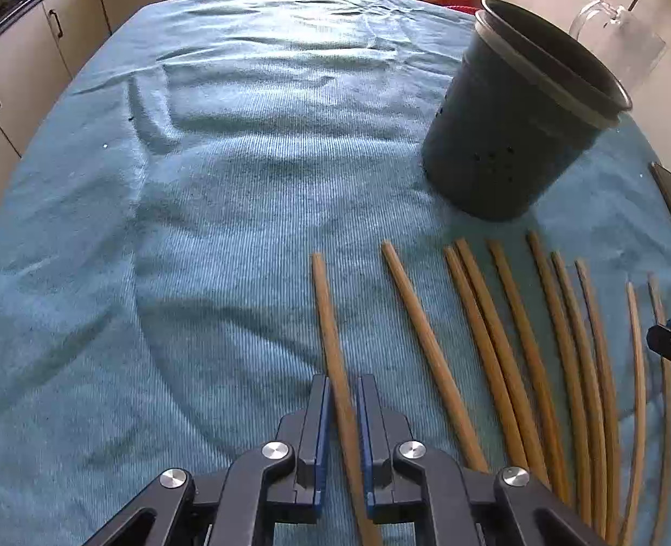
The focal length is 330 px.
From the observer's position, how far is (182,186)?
15.8 centimetres

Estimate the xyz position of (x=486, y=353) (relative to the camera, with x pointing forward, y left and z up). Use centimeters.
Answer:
(13.6, -6.8, -3.5)

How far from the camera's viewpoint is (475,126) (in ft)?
0.430

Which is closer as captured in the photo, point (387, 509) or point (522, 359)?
point (387, 509)

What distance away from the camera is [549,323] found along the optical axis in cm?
15.1

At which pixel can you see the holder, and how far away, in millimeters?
(515, 127), 116 millimeters

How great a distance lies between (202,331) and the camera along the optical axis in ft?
0.423

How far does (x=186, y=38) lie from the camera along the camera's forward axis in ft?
0.765

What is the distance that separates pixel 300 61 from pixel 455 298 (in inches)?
8.14

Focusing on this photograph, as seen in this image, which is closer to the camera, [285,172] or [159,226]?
[159,226]

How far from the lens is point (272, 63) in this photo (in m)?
0.215

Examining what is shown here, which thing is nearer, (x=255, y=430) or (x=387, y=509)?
(x=387, y=509)

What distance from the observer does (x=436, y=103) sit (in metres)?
0.216

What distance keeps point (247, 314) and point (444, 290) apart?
90mm

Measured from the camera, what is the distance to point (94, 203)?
149mm

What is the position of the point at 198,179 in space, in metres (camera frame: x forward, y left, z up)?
(0.161, 0.072, 0.050)

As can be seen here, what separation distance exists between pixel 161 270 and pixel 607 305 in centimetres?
25.6

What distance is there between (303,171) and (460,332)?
4.44 inches
